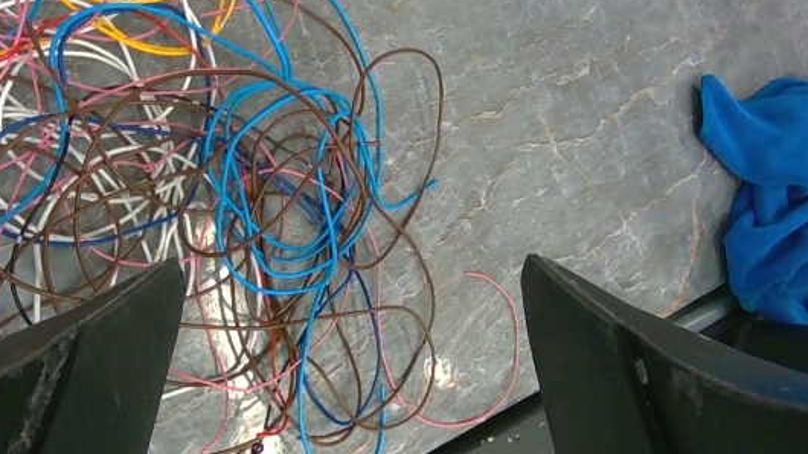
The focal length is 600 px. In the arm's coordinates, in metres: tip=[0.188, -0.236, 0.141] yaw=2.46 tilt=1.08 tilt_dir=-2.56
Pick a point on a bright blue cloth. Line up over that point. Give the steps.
Bright blue cloth: pixel (773, 137)
Spot straight below the gripper: (209, 274)
Gap right in the image ≈ 0.410 m
Gap up in the image ≈ 0.099 m
Image right, in the arm's axes = (cos(yaw), sin(yaw)) = (cos(2.46), sin(2.46)) = (-0.777, 0.630)
Image up, in the arm's axes = (-sin(yaw), cos(yaw)) = (-0.630, -0.777)
Move = gap right × image right + gap up × image up = 0.410 × (-0.777, 0.630) + 0.099 × (-0.630, -0.777) = (-0.381, 0.181) m
Target = tip + move = (0.188, -0.236) + (-0.381, 0.181) = (-0.193, -0.055) m
Distance to move = √((-0.381)² + 0.181²) = 0.422 m
Lined up before the move (within 0.02 m)? 0.422 ≥ 0.02, so no
